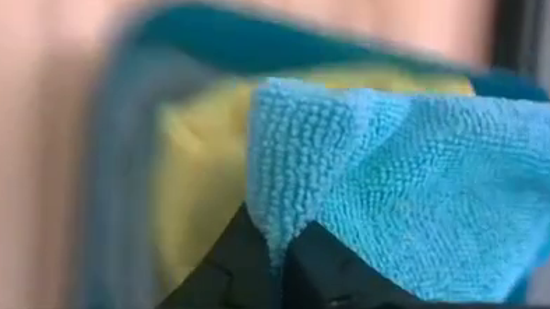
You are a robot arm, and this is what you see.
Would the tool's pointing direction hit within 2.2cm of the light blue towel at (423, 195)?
no
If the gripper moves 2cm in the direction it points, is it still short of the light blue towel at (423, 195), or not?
no
